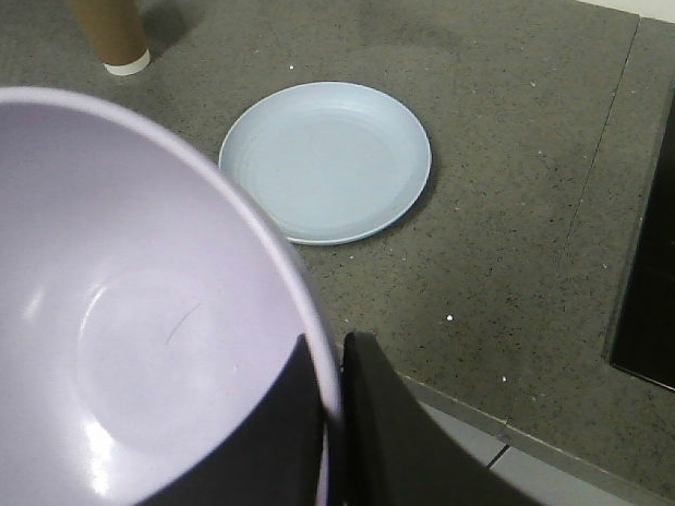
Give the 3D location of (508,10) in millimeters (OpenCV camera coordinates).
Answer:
(232, -330, 722)

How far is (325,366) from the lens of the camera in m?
0.098

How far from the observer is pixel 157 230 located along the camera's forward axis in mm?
154

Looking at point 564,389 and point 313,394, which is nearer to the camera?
point 313,394

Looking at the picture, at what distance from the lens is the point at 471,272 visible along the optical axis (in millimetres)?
509

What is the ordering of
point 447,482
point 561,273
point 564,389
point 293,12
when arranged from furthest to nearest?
point 293,12 > point 561,273 > point 564,389 > point 447,482

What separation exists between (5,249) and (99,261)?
0.024 metres

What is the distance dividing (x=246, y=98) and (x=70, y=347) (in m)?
0.534

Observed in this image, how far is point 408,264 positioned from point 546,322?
133mm

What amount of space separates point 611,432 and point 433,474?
0.428 m

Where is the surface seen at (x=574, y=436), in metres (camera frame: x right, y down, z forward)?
(0.185, 0.144, 0.427)

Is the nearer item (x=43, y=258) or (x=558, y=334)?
(x=43, y=258)

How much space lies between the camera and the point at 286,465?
6.9 cm

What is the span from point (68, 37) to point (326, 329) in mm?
790

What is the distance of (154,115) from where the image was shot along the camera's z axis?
641 millimetres

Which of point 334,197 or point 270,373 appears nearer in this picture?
point 270,373

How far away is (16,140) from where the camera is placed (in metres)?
0.129

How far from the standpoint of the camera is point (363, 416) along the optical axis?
0.084 m

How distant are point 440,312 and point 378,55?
1.208 ft

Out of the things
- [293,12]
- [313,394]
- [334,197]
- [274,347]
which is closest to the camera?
[313,394]

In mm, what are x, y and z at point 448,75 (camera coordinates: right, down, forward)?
(137, -219, 657)

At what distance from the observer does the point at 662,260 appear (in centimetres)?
50.0

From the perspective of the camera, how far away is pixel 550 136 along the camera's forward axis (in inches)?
23.42
